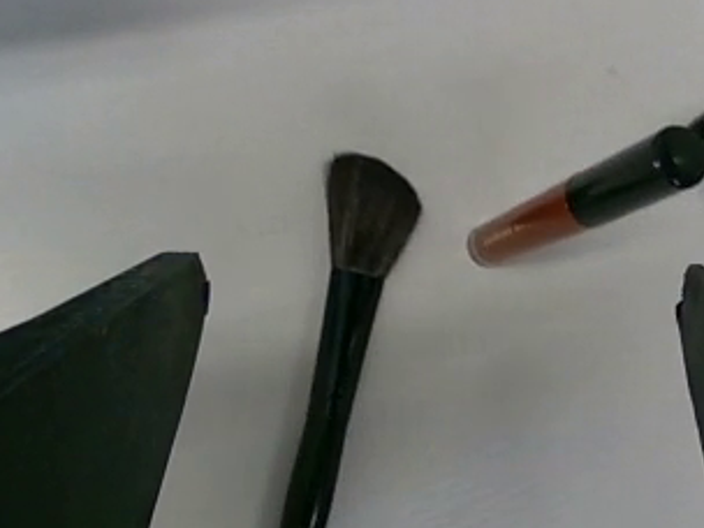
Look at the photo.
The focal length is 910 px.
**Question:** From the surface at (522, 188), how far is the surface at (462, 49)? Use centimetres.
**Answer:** 4.7 cm

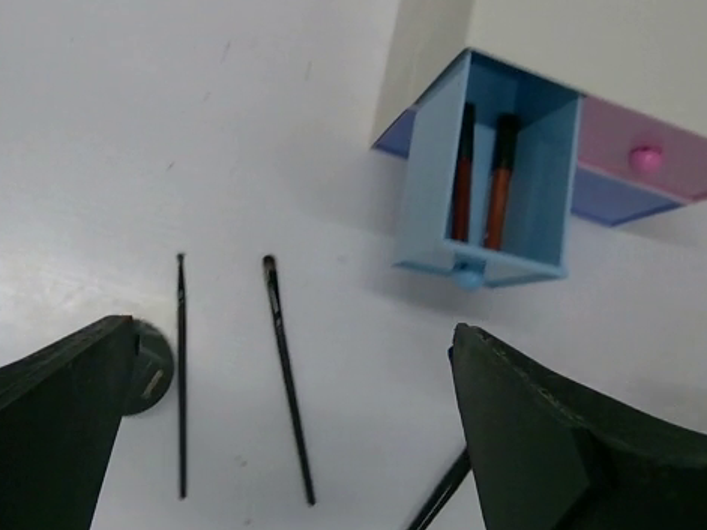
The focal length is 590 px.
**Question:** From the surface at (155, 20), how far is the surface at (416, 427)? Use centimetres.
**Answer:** 35.9 cm

